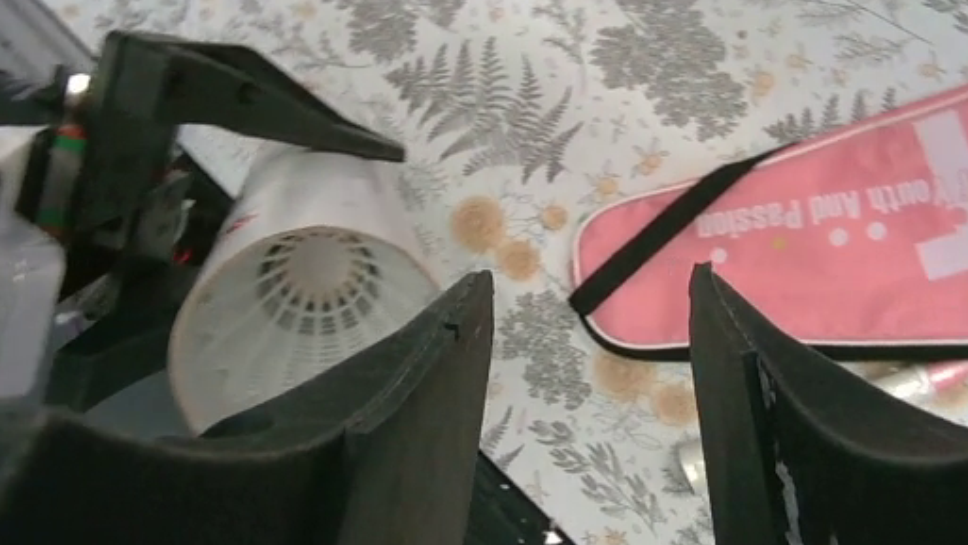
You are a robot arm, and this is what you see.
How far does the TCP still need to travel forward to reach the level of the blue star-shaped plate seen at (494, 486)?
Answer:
Not found
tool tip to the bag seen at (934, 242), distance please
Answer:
Around 386 mm
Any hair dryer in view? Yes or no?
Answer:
No
